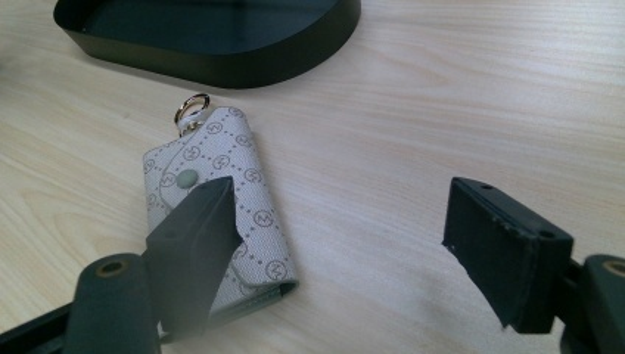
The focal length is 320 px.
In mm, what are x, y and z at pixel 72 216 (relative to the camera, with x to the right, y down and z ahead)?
(-146, 23, 194)

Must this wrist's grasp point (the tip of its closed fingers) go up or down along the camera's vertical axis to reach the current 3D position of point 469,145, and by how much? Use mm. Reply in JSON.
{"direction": "up", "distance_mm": 25}

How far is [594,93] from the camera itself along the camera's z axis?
0.161 m

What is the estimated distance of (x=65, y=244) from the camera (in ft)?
0.603

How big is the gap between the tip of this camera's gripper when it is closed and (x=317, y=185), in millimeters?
56

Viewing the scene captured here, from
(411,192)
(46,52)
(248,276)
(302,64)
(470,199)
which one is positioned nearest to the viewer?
(470,199)

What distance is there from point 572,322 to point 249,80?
20.0cm

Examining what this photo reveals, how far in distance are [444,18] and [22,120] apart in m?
0.337

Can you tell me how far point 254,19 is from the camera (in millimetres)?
259

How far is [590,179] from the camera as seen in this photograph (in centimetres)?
14.0

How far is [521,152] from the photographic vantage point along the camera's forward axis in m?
0.153

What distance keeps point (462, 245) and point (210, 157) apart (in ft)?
0.392

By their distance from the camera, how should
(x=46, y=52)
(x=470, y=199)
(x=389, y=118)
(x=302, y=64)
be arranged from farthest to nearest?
1. (x=46, y=52)
2. (x=302, y=64)
3. (x=389, y=118)
4. (x=470, y=199)

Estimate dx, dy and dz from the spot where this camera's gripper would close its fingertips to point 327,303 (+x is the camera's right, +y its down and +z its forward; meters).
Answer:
(-0.002, 0.045, 0.025)

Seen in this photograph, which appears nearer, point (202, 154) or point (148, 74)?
point (202, 154)

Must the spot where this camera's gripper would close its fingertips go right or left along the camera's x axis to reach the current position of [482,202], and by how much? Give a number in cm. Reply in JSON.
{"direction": "right", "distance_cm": 3.4}

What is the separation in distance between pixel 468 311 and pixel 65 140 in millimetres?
279

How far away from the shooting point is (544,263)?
0.064 m

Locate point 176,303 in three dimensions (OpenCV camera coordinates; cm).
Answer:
(-2.9, 2.7, 6.8)

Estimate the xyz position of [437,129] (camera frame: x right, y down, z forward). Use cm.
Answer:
(6.7, -2.6, 17.0)

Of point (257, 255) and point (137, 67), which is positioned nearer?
point (257, 255)

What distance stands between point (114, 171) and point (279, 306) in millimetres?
145

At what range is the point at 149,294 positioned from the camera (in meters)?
0.056

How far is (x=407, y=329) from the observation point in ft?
0.411

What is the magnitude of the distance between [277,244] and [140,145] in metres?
0.138

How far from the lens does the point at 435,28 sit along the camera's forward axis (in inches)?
8.33

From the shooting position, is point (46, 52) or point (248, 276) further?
point (46, 52)
